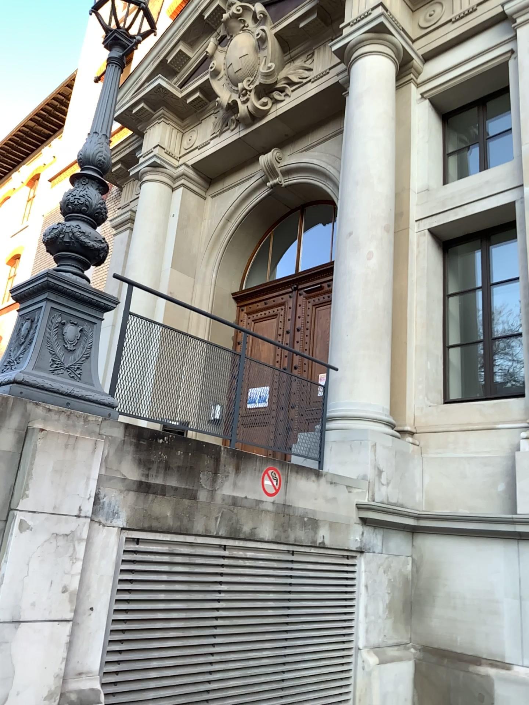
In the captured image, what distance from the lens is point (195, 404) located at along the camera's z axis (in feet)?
13.8

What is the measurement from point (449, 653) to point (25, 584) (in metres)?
3.48

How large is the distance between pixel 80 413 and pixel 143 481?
54cm

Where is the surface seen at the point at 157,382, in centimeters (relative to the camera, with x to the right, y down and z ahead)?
(-71, 25, 392)

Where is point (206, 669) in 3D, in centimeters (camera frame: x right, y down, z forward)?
(-33, 189, 341)

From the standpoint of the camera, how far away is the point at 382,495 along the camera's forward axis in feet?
16.4

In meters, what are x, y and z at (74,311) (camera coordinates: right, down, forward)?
(-1.08, -0.19, 3.36)

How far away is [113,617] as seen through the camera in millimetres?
2992

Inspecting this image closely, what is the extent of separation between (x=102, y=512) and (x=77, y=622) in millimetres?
518

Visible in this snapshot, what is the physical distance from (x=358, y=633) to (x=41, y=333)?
10.6ft

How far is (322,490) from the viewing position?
436 centimetres

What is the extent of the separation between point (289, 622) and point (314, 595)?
30 centimetres

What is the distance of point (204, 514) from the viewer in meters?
3.55

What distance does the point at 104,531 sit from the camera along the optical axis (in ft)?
9.92

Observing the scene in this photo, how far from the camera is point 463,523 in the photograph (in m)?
4.79

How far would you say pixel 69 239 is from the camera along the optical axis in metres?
3.54

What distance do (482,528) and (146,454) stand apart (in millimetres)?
2945

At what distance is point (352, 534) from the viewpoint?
4559 millimetres
